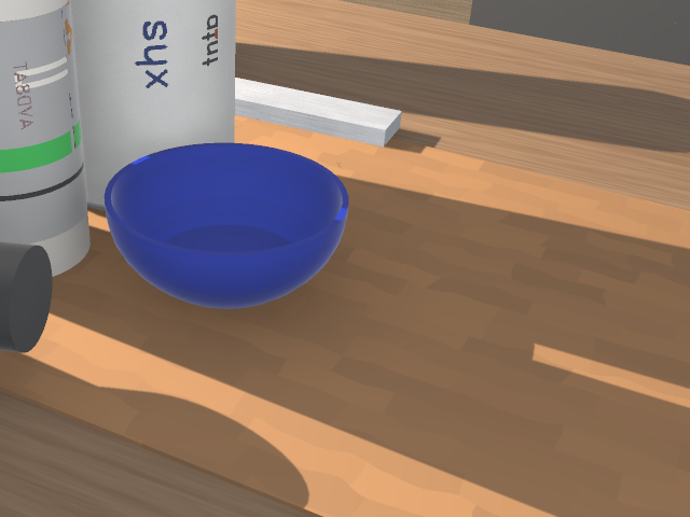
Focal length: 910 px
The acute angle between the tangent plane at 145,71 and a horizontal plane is 90 deg.
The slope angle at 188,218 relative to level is 47 deg.
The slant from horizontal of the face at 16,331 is 90 deg.
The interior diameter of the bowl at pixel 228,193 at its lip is 7.7 cm.
